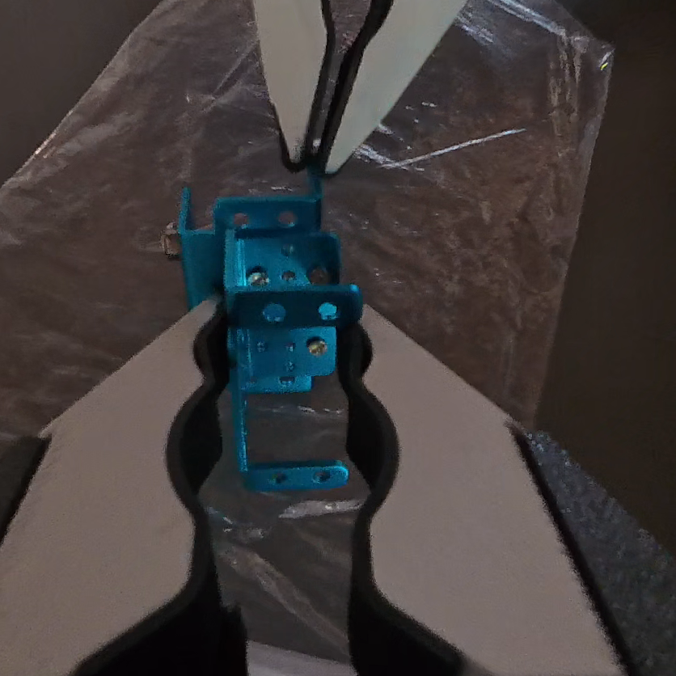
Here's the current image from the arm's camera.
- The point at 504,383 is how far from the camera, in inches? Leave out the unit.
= 8.1
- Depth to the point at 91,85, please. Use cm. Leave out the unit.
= 22.4
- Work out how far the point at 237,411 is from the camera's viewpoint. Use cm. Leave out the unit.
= 14.9
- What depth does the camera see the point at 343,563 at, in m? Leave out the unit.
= 0.167
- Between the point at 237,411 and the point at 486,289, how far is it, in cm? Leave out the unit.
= 10.7
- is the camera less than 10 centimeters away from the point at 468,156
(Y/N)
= N
